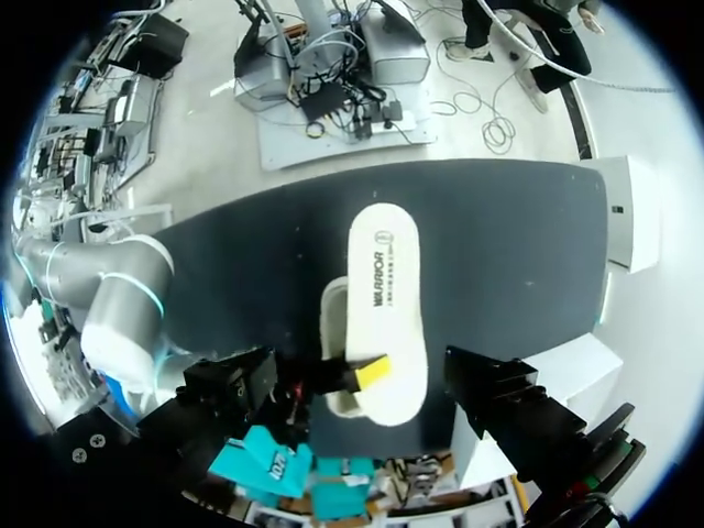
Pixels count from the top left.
Find how much deeper the spot at [257, 146] is than the spot at [355, 320] in this image. Report lengths in cm. Number only.
=> 75.3
What distance separates the spot at [257, 146] from the spot at [233, 267]? Report lengths in cm. Number only.
=> 90.9
dist the spot at [273, 333] to the spot at [207, 208]? Report lengths in cm. Number only.
=> 107.3
distance camera the spot at [349, 218]
Report lengths in cm. Number only.
=> 32.4
camera to the spot at [207, 208] distance pls
Report lengths in cm. Number only.
=> 106.8
Which object, the spot at [516, 134] or the spot at [273, 333], has more distance to the camera?
=> spot at [516, 134]
